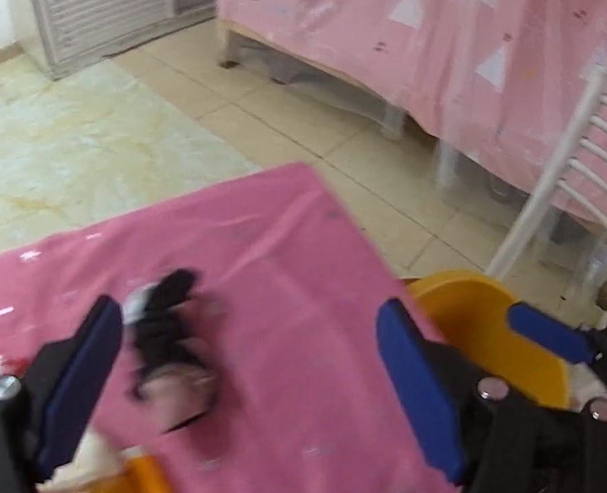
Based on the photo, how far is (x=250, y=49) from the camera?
1.871 metres

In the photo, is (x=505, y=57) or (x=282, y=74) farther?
(x=282, y=74)

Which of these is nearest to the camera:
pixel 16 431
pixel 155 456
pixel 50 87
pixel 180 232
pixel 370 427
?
pixel 16 431

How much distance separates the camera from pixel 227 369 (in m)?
0.248

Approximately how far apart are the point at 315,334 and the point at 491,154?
3.898 ft

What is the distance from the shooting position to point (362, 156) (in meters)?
1.553

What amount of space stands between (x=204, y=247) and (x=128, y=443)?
15.0 cm

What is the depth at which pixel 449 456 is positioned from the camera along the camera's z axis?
7.0 cm

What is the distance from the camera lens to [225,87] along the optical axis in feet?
5.800

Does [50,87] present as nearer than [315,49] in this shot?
No

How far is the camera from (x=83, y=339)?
87mm

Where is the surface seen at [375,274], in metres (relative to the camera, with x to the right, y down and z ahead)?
(0.052, 0.021, 0.303)

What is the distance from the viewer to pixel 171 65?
6.091 ft

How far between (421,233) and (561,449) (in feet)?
4.381

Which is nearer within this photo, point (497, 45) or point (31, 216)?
point (497, 45)

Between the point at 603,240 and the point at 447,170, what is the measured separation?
67.4 centimetres

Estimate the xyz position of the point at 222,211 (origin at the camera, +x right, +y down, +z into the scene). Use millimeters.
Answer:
(-63, -27, 323)

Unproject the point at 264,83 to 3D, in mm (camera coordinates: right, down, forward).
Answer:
(-168, -744, 1805)

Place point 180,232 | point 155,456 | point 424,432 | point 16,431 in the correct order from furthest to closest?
1. point 180,232
2. point 155,456
3. point 424,432
4. point 16,431

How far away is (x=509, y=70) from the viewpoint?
107.8 centimetres

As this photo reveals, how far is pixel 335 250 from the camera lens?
0.312m

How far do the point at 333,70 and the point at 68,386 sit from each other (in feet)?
5.112

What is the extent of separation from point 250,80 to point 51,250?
172.2 cm
